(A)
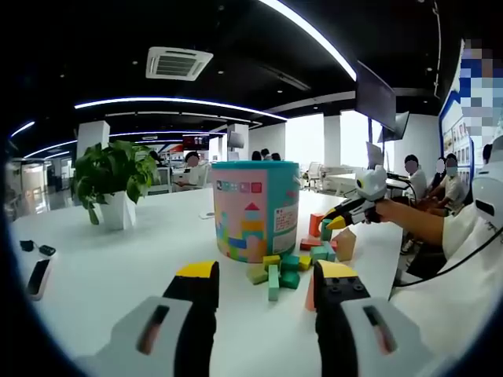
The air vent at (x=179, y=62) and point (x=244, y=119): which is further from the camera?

point (x=244, y=119)

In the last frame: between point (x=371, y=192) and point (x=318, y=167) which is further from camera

point (x=318, y=167)

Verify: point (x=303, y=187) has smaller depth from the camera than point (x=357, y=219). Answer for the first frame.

No

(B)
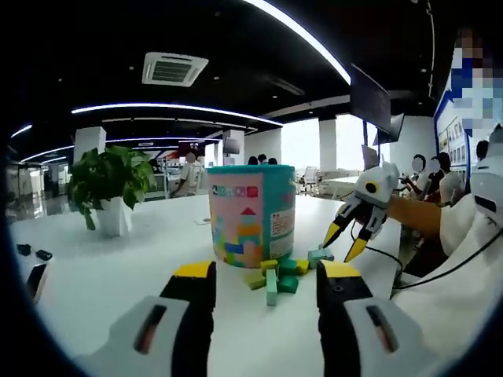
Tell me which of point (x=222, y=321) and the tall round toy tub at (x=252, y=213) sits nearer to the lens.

point (x=222, y=321)

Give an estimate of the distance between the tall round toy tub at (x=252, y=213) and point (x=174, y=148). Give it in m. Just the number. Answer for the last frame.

6.98

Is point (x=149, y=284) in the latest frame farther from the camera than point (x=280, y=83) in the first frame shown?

No

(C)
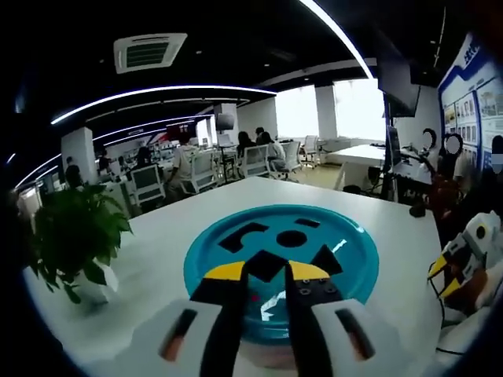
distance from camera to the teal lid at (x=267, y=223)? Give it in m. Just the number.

0.22

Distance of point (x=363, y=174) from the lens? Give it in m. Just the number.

2.68

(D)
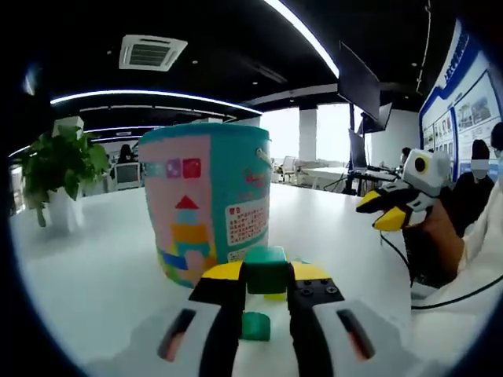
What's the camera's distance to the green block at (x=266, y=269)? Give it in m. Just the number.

0.11

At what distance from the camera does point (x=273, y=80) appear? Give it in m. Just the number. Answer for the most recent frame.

3.51

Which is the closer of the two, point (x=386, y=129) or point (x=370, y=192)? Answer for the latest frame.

point (x=370, y=192)

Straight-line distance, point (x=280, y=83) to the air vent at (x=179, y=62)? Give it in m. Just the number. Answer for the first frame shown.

2.54

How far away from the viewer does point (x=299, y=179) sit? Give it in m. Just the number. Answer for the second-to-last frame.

3.63

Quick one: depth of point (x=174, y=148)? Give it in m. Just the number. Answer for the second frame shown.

6.00

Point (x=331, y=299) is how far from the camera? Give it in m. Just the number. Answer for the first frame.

0.06

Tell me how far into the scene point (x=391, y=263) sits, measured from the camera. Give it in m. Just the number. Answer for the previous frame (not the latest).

0.30

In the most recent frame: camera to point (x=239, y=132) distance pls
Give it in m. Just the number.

0.16

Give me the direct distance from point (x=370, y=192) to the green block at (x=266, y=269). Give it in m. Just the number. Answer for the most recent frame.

0.21

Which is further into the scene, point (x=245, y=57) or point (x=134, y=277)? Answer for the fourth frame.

point (x=245, y=57)

